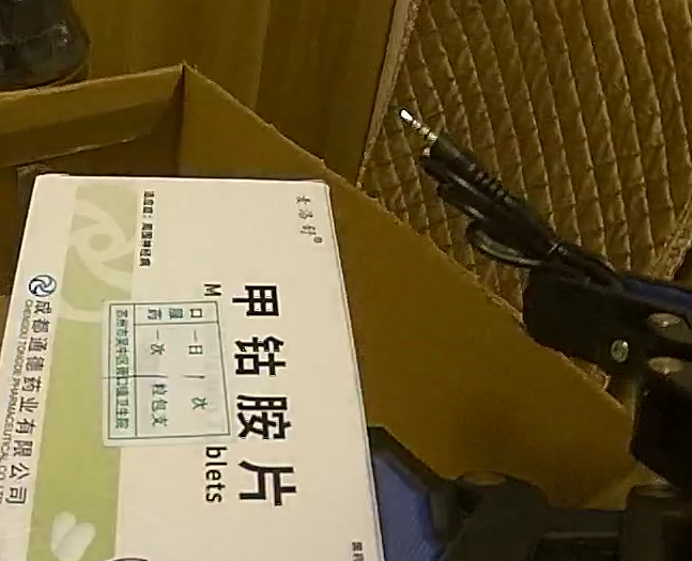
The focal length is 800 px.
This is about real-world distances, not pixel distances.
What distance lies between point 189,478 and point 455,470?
9.45 inches

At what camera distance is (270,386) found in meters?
0.144

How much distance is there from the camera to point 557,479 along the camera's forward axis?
0.982ft

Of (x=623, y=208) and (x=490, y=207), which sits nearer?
(x=490, y=207)

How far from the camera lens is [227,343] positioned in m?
0.148

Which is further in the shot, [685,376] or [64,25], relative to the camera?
[64,25]

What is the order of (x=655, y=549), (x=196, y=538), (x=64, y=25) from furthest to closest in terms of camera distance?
(x=64, y=25) > (x=196, y=538) > (x=655, y=549)

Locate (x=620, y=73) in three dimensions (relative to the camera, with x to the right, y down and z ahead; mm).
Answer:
(259, -184, 691)

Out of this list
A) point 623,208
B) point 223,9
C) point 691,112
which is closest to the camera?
point 691,112

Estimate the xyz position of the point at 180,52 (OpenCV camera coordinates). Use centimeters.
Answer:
(-16.8, -23.8, 79.8)

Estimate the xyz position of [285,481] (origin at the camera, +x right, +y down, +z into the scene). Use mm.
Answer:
(-10, 34, 131)

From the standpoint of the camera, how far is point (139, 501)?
0.406 ft

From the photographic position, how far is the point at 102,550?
0.117m

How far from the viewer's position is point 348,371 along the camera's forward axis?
0.488 feet

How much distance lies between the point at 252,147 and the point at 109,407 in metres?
0.285

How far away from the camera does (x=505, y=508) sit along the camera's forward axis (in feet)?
0.322

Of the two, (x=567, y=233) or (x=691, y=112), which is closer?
(x=691, y=112)

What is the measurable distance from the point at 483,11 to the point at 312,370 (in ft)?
2.366

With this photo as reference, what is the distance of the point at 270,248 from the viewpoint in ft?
0.545

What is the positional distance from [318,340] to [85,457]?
49 millimetres

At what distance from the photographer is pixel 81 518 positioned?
119 mm

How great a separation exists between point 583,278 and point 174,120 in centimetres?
30.8

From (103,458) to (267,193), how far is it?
74mm
